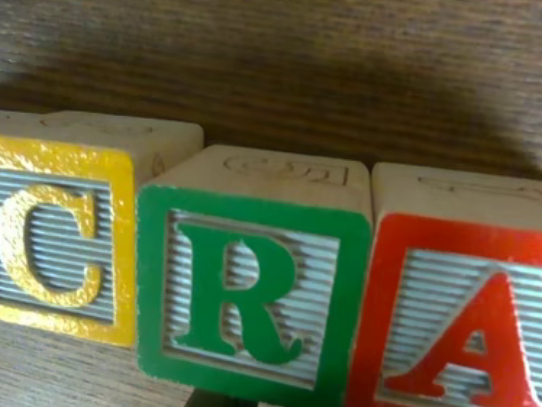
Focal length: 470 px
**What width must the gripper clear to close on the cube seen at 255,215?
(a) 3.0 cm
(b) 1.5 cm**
(a) 3.0 cm

